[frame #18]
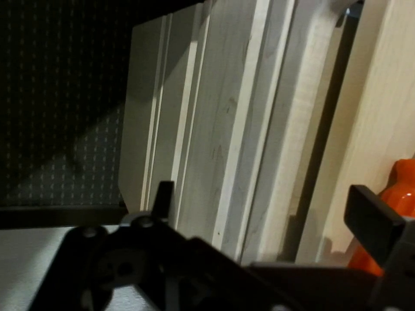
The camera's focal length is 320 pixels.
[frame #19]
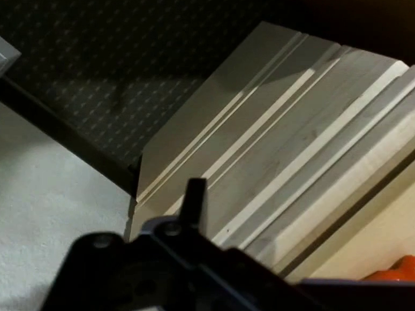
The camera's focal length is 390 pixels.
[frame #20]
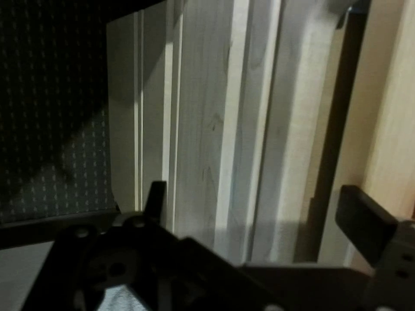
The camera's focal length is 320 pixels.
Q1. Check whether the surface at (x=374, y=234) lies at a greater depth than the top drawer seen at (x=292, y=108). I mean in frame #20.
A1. Nope.

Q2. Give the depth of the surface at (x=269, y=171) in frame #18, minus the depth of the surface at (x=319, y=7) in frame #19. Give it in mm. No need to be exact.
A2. -589 mm.

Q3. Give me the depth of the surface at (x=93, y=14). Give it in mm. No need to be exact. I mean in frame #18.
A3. 797 mm.

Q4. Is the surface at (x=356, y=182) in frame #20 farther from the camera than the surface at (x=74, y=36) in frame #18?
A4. Nope.

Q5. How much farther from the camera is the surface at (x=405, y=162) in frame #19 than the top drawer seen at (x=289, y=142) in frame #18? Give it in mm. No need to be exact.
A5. 68 mm.

